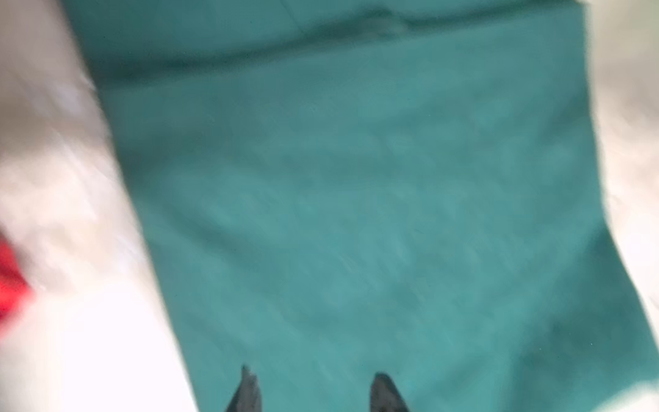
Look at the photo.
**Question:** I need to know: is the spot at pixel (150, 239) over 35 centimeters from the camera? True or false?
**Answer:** False.

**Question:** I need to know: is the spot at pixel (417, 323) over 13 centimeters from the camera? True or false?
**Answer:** True.

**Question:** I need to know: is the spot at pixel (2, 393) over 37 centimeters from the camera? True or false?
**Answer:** False.

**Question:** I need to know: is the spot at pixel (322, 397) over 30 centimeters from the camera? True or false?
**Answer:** False.

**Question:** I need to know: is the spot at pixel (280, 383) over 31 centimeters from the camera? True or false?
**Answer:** False.

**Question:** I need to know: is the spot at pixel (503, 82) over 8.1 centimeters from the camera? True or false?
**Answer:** True.

